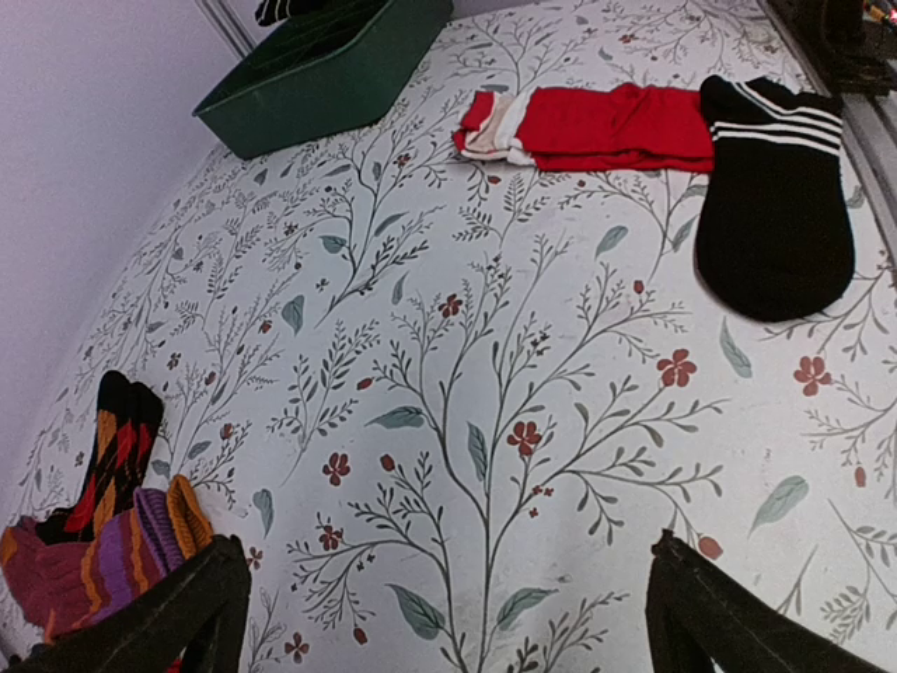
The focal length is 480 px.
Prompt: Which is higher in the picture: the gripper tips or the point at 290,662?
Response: the gripper tips

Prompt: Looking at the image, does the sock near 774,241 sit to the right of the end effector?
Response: yes

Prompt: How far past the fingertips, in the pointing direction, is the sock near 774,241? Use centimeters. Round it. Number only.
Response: 13

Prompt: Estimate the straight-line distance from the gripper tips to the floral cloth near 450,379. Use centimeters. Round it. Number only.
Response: 14

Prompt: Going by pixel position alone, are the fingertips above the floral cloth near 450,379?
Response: no

